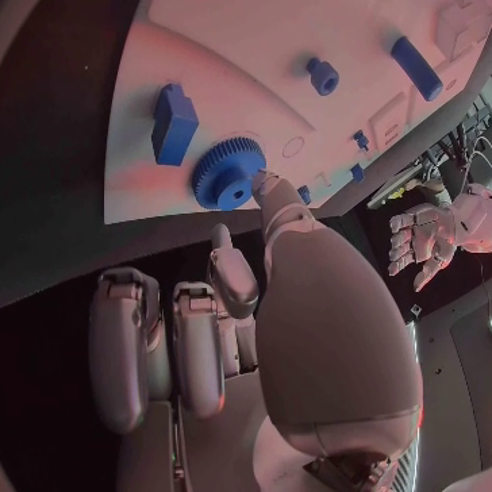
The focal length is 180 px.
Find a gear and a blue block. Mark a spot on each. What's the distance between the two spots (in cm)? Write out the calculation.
Gear: pixel (227, 172), depth ≈ 12.0 cm
Blue block: pixel (173, 123), depth ≈ 5.7 cm
Gap in the image plane ≈ 1.1 cm
Depth gap = 12.0 - 5.7 = 6.3 cm
Total distance = √(gap in the image plane² + depth gap²) = √(1.1² + 6.3²) = 6.4 cm
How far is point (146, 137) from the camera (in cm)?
7.5
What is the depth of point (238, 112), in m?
0.096
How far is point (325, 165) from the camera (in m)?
0.232
